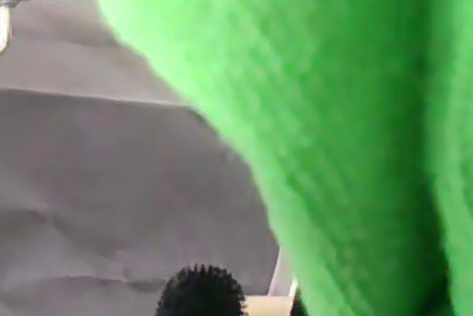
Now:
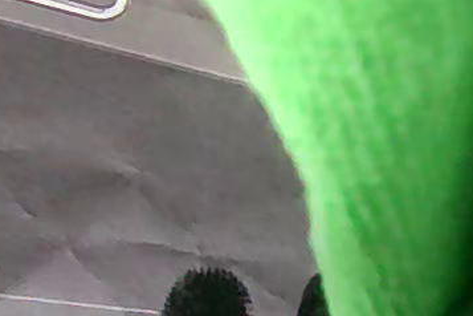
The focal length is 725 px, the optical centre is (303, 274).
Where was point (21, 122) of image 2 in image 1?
out of view
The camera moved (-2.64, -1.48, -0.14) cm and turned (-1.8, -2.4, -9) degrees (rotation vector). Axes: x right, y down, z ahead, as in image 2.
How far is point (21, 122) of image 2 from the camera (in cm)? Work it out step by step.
In image 1: out of view, so can't triangulate
Depth ≈ 44.3 cm
